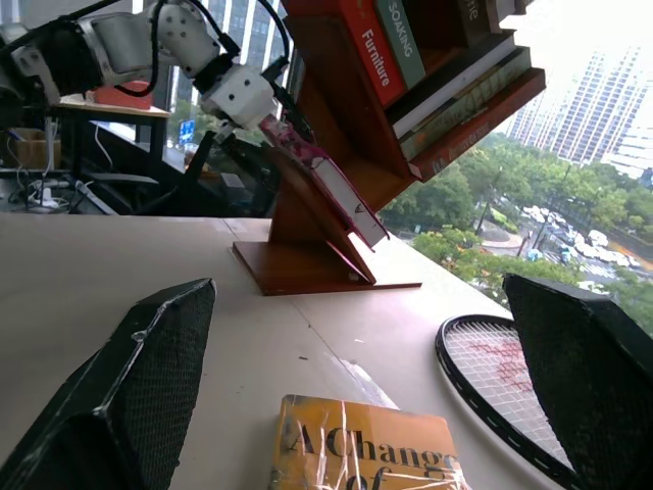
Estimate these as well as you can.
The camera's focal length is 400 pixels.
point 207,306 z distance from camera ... 9.6 cm.
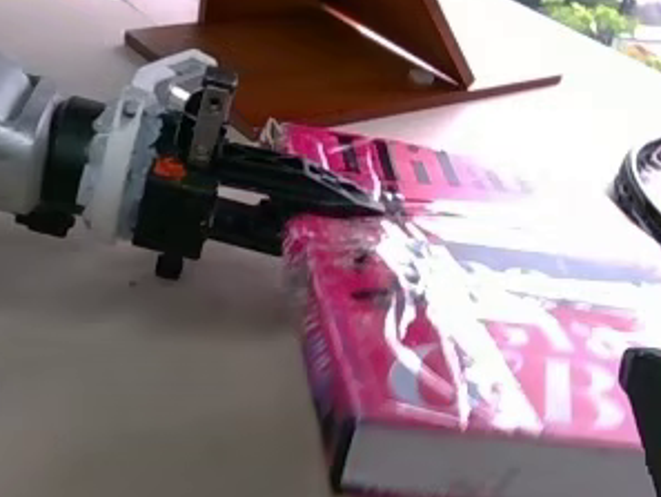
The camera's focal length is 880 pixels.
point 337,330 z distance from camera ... 26.1 cm.
